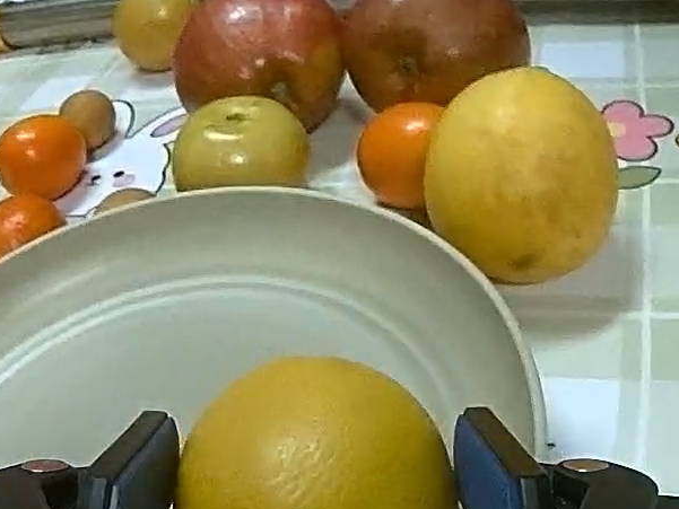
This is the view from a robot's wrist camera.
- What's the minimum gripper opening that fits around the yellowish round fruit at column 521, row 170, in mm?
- 52 millimetres
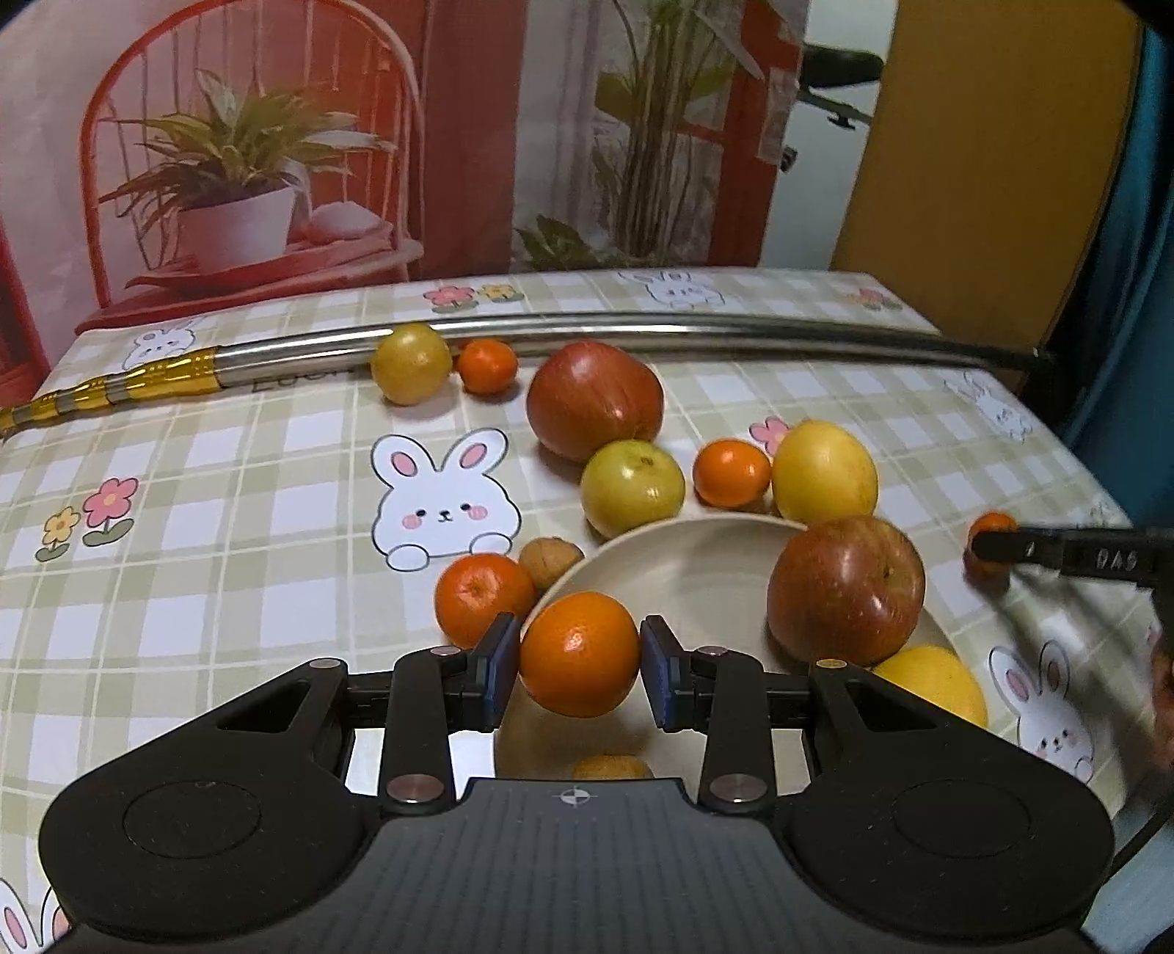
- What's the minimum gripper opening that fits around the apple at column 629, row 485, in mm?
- 46 millimetres
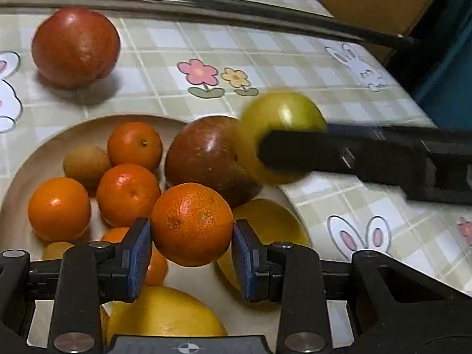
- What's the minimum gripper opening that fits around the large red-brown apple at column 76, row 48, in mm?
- 68 millimetres
